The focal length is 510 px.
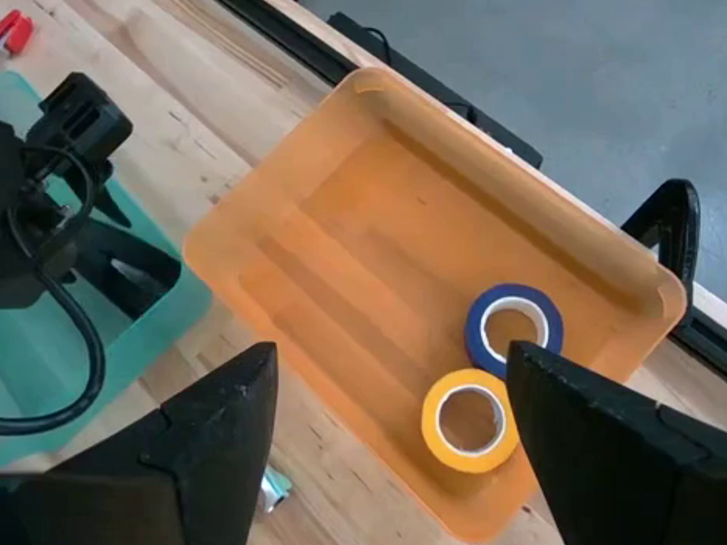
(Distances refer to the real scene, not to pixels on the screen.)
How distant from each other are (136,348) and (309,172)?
0.178 meters

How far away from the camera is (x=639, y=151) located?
4.217ft

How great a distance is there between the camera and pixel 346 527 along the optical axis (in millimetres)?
326

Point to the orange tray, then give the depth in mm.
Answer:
[343, 243], 383 mm

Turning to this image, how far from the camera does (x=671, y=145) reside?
4.199 ft

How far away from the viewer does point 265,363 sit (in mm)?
93

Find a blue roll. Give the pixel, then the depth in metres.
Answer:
[514, 326], 0.349 metres

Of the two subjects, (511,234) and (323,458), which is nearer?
(323,458)

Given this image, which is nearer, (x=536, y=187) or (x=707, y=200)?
(x=536, y=187)

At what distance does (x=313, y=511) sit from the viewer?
33.1 cm

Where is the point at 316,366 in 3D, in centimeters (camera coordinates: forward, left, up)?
(35.9, 3.4, -6.7)

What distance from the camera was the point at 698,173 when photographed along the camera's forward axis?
1.248 metres

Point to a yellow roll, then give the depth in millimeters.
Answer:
(472, 419), 333 millimeters

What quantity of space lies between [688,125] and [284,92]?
1.254m

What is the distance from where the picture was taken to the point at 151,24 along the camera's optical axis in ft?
1.563

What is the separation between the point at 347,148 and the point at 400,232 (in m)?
0.079

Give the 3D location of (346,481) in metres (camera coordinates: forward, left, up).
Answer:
(0.334, 0.012, -0.139)

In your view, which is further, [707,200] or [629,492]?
[707,200]

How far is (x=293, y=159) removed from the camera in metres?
0.355

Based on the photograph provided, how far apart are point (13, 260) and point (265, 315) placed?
173 millimetres
